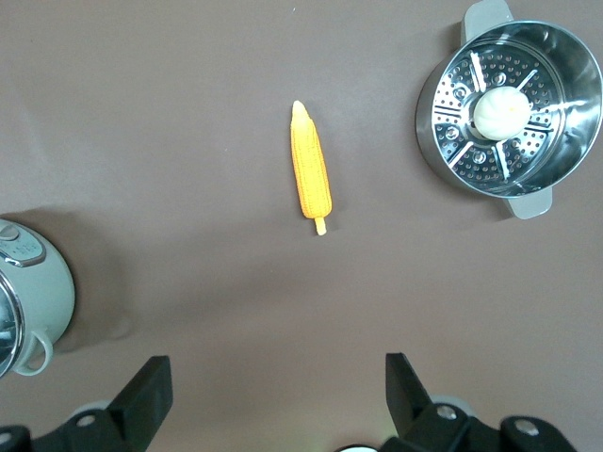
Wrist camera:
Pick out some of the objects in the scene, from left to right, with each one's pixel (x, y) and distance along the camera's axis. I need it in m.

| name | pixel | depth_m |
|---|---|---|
| yellow corn cob | [315, 198] | 0.559 |
| white egg | [501, 113] | 0.534 |
| metal steamer pot | [559, 80] | 0.554 |

